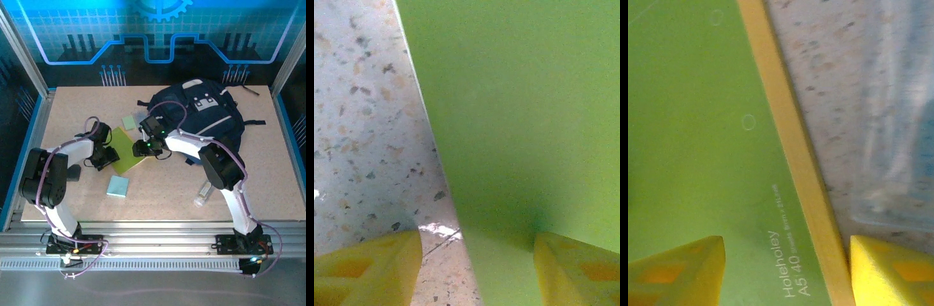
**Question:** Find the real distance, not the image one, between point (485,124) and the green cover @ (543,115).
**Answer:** 2.0 centimetres.

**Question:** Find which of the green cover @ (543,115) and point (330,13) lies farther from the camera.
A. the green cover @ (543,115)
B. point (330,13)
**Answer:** A.

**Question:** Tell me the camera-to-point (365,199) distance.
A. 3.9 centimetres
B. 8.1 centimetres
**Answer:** B.

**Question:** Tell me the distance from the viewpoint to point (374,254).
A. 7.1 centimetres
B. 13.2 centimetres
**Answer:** A.

